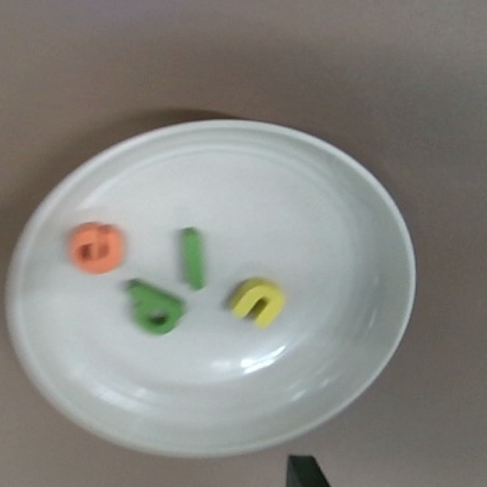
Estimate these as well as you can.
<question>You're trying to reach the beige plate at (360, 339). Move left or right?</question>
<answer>right</answer>
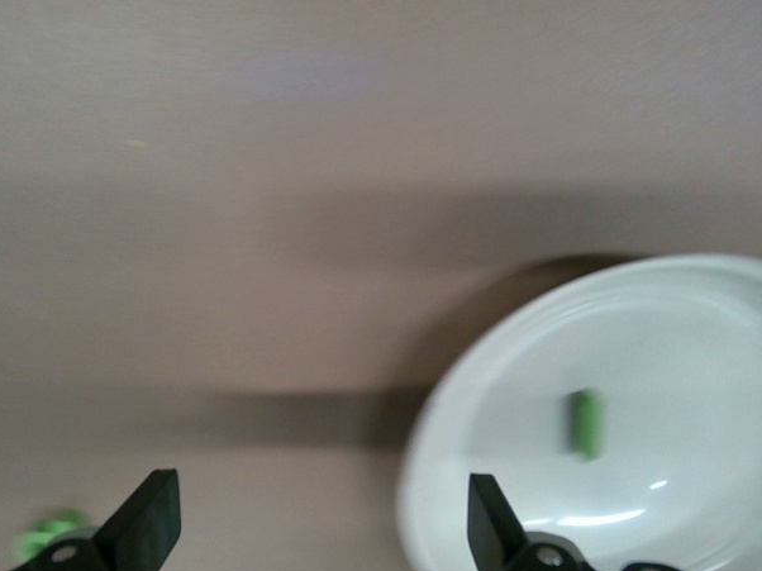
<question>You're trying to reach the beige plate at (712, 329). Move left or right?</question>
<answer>right</answer>
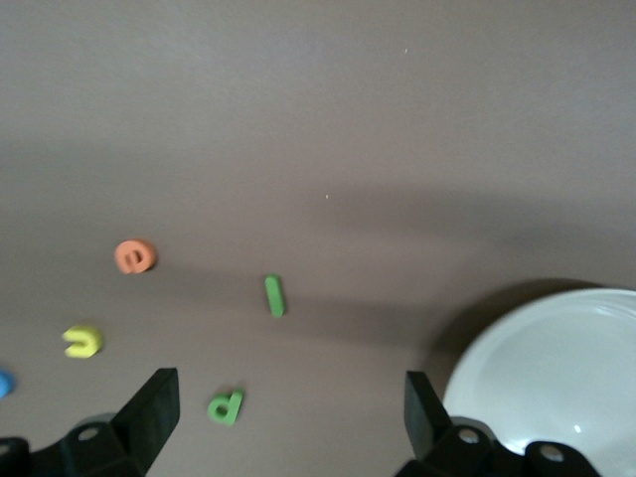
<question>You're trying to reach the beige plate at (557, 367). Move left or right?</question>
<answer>right</answer>
